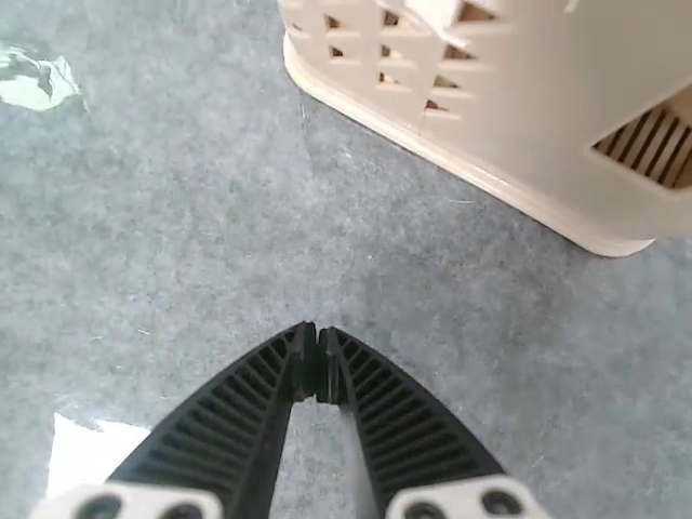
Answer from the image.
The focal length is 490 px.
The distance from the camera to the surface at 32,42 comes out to 6.8 in.
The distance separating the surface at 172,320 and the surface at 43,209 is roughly 2.3 in.
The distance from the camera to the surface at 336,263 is 6.6 in.
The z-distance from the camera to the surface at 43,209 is 6.7 in.
